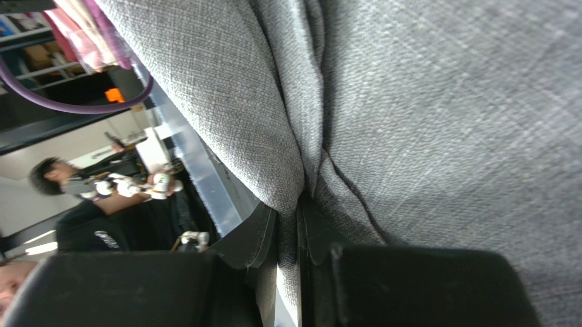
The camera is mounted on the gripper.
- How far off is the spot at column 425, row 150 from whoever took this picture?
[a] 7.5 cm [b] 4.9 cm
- [a] 7.5 cm
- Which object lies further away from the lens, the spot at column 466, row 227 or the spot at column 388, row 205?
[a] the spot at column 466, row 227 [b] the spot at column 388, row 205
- [b] the spot at column 388, row 205
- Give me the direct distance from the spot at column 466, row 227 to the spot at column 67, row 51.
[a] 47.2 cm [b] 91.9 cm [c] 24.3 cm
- [b] 91.9 cm
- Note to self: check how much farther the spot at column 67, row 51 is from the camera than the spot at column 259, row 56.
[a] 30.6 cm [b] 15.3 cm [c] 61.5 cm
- [c] 61.5 cm
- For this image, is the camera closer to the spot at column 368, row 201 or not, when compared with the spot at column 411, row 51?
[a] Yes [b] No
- [b] No
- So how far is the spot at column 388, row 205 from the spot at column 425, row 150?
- 2.9 cm.
